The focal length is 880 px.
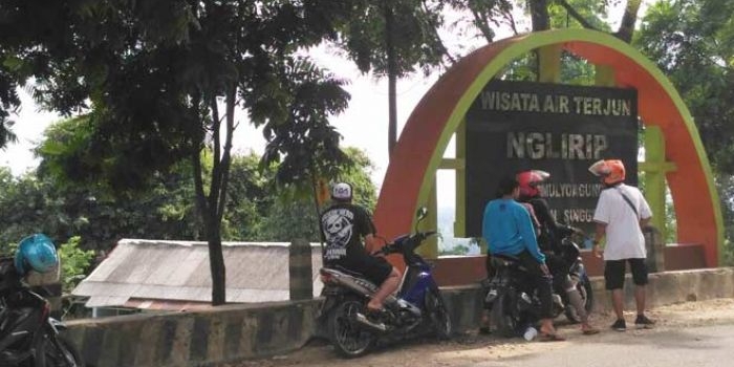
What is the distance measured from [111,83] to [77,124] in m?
2.01

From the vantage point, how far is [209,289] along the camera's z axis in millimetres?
20844

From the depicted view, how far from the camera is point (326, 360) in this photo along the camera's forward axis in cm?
783

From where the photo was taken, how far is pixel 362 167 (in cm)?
2894

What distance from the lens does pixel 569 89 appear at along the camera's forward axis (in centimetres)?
1145

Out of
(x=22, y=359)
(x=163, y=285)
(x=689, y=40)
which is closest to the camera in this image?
(x=22, y=359)

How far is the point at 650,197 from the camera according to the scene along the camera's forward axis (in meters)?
13.0

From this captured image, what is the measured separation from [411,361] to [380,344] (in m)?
0.56

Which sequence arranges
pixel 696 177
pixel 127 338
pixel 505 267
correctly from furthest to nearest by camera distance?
1. pixel 696 177
2. pixel 505 267
3. pixel 127 338

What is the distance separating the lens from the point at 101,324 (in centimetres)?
687

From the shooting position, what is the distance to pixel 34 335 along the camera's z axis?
17.7 feet

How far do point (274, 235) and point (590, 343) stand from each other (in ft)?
69.9

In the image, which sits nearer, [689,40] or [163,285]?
[689,40]

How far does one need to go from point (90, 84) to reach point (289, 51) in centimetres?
193

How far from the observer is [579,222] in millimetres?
11391

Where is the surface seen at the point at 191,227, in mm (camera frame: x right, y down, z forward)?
(-5825, 1443, 29047)

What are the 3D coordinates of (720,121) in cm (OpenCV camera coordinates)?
(728, -128, 1802)

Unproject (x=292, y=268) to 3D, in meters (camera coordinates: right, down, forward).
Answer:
(-0.72, 0.82, 8.45)

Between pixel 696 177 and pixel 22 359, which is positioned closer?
pixel 22 359

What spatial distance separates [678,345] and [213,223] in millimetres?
4812

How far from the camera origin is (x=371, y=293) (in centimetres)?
780

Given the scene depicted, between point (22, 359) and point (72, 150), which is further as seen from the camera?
point (72, 150)

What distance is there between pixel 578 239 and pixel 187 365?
770 cm
